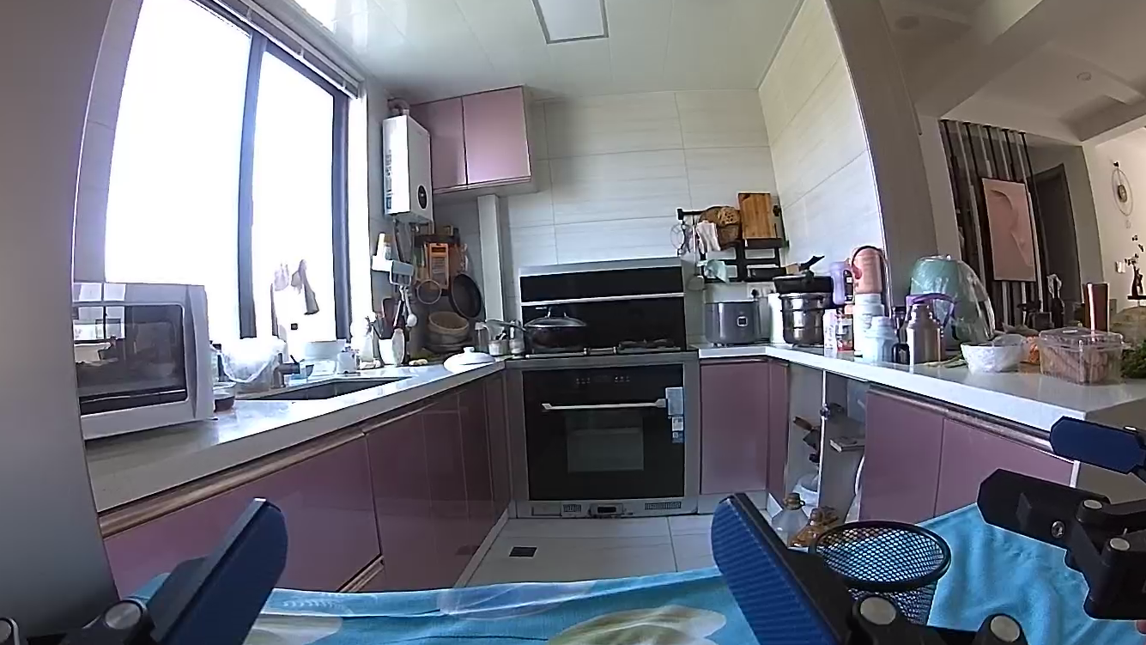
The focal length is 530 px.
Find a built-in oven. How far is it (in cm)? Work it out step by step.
Position in the image: (605, 427)
Edge pixels: (512, 438), (697, 433)
Size in pixels = √((697 − 512)² + (438 − 433)²) = 185 px
Real size ≈ 87.1 cm
Distance = focal length × real size / size in pixels = 530 × 87.1 / 185 = 249.5 cm
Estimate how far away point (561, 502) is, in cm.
248.2
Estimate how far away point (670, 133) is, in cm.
277.2
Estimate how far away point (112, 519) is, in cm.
48.2
